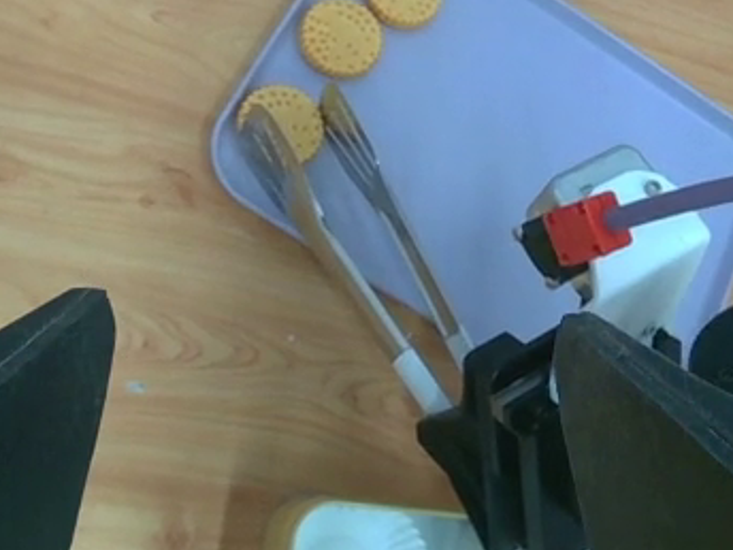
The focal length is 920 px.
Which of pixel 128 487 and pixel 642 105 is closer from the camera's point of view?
pixel 128 487

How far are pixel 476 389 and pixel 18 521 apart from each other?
0.239 meters

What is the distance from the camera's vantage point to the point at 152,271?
0.466m

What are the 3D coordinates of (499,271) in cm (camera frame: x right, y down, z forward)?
(7.4, -0.2, 52.3)

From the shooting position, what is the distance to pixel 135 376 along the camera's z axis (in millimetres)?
454

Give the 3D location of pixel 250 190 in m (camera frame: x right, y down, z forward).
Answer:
(-0.063, -0.045, 0.488)

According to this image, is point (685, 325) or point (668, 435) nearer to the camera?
point (668, 435)

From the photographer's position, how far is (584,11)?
22.95 inches

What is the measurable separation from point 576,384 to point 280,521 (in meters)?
0.331

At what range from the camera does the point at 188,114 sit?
488 millimetres

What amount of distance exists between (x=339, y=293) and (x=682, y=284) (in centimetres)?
21.9

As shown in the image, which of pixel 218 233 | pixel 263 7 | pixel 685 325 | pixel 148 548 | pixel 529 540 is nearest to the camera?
pixel 529 540

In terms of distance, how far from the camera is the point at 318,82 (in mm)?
512

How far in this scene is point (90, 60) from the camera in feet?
1.563

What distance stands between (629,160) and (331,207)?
0.713 ft

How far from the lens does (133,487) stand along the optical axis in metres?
0.443

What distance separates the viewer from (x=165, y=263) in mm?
469

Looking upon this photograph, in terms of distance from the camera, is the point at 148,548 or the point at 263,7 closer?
the point at 148,548

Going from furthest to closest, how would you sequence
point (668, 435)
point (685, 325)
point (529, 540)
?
1. point (685, 325)
2. point (529, 540)
3. point (668, 435)

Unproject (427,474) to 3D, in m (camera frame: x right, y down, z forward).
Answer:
(0.031, 0.103, 0.490)

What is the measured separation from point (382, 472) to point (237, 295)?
0.118 m

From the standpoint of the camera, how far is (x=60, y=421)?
12.4cm

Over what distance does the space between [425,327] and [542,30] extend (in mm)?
205
